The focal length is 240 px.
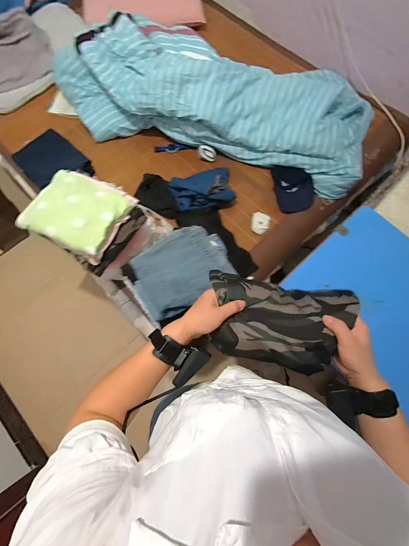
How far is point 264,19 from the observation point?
1.38 metres

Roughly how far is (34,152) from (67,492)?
1.31 meters

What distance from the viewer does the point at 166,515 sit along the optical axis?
170 mm

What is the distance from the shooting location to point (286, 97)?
1018 millimetres

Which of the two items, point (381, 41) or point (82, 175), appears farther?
point (381, 41)

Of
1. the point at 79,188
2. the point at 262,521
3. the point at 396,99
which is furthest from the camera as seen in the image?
the point at 396,99

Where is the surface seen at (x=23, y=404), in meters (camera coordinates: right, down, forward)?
(-0.904, 0.657, 1.182)

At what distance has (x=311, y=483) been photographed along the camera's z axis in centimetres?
19.5

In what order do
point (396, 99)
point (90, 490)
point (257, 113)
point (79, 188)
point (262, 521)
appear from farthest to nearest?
point (396, 99) → point (257, 113) → point (79, 188) → point (90, 490) → point (262, 521)

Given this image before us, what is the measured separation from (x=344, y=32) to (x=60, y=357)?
217.2 centimetres

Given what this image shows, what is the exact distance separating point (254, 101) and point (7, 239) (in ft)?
5.31

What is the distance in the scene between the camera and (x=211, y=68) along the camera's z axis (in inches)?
37.08

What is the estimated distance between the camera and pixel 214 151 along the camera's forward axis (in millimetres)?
1127

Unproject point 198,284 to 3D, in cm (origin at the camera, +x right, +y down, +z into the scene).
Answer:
(-1.5, 2.9, 58.4)

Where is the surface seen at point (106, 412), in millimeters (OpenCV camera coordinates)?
(-133, 189, 322)

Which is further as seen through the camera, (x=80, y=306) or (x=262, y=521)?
(x=80, y=306)

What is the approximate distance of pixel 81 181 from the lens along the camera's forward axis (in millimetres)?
775

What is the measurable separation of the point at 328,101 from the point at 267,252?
65.1 cm

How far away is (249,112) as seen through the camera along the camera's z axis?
40.12 inches

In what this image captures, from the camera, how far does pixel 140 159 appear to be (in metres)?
1.17

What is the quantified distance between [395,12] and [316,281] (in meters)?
1.15

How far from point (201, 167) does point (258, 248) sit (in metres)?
0.49

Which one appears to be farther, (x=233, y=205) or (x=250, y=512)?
(x=233, y=205)
